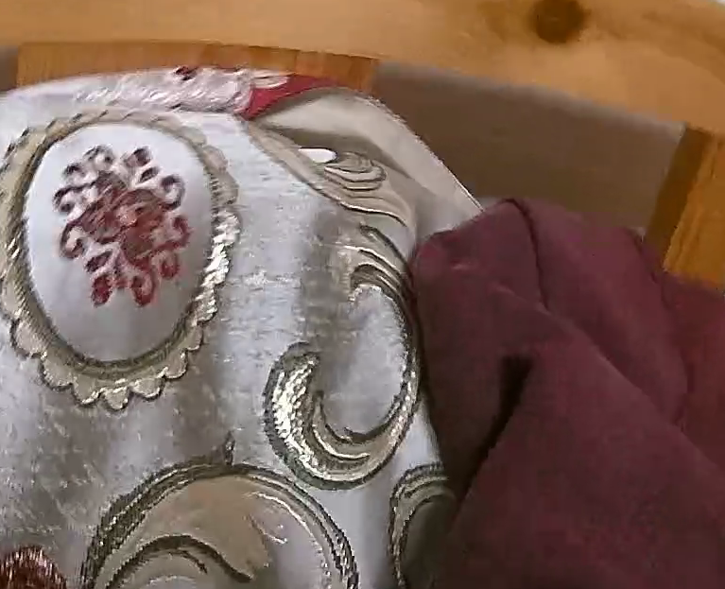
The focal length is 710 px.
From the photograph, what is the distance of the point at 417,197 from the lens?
0.758 ft

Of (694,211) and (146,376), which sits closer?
(146,376)

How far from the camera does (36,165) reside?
15.1 cm

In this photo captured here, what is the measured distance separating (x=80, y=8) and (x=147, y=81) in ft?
0.117

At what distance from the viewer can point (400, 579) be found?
169 mm

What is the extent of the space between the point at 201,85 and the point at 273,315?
0.080 meters

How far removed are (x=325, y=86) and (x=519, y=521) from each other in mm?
145

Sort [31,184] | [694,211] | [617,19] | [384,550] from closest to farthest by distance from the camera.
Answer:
[31,184] → [384,550] → [617,19] → [694,211]

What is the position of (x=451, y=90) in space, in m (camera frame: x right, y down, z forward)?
(0.031, -0.076, 0.253)

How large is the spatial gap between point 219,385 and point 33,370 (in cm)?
4.6

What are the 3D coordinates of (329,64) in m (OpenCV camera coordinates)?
(-0.012, -0.077, 0.227)

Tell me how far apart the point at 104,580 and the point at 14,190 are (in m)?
0.085

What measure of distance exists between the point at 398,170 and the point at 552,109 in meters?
0.077

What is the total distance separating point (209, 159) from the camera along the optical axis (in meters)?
0.182

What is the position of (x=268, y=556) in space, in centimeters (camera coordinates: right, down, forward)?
(-2.2, 5.8, 15.1)

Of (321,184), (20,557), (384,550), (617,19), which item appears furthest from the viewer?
(617,19)

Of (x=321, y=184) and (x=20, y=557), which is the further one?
(x=321, y=184)

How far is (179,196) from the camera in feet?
0.557

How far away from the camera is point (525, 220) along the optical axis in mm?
239

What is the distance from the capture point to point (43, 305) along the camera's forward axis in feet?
0.448

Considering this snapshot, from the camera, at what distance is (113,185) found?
0.160 meters

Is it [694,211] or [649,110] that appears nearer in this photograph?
[649,110]

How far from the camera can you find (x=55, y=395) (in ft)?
0.430
